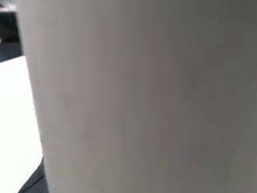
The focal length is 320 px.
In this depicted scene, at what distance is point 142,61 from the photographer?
0.147 feet

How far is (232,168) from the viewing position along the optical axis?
5.0 cm

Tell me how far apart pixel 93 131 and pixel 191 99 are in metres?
0.017

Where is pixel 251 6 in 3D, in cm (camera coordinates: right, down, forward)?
(1.6, -1.2, 4.2)

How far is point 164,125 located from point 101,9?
0.064ft

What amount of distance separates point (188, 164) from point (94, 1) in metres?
0.029

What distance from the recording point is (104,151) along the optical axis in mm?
52

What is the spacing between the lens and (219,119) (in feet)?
0.152

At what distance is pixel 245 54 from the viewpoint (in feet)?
0.142

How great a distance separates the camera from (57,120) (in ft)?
0.180

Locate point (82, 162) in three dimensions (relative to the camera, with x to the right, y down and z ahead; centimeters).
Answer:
(-0.8, 1.2, 5.5)

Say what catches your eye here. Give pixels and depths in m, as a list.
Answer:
- white leg [180,84]: 0.045 m

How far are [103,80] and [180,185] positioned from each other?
0.84 inches

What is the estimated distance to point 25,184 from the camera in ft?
0.258

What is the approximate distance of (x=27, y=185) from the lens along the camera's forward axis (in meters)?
0.078
